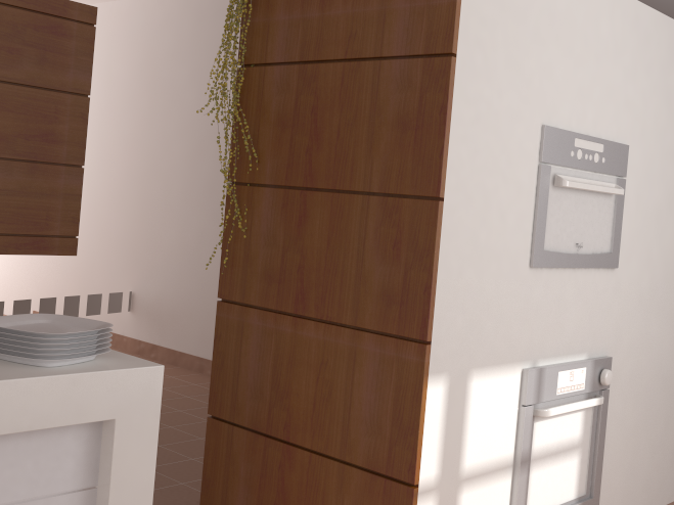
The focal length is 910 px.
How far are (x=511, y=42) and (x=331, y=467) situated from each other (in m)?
1.38

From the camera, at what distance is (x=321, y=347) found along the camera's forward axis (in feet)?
9.14

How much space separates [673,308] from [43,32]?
3.04 metres

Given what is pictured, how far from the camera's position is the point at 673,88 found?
357 centimetres

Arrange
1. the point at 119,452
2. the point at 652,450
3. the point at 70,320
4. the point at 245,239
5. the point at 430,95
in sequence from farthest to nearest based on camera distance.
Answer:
the point at 652,450 → the point at 245,239 → the point at 430,95 → the point at 70,320 → the point at 119,452

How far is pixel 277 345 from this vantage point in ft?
9.57

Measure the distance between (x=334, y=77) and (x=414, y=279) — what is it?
2.27ft

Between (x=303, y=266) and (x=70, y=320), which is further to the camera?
(x=303, y=266)

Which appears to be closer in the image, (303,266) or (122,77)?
(303,266)

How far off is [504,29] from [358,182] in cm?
63

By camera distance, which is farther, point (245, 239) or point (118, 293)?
point (118, 293)

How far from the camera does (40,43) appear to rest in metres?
4.13

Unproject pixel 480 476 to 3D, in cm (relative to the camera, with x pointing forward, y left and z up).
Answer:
(278, -44, -68)

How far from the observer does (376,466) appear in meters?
2.63

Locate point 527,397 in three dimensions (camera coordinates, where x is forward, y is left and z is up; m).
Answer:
(2.90, -0.61, -0.46)

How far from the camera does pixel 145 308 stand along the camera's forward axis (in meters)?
6.27

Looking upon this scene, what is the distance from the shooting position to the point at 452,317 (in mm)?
2596

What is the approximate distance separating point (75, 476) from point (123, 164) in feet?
16.1

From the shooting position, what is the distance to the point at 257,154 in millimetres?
3000

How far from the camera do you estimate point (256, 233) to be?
300 cm

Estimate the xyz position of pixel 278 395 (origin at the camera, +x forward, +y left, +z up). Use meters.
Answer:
(2.91, 0.18, -0.45)

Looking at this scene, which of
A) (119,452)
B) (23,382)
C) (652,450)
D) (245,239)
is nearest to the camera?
(23,382)

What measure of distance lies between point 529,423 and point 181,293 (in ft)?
11.5
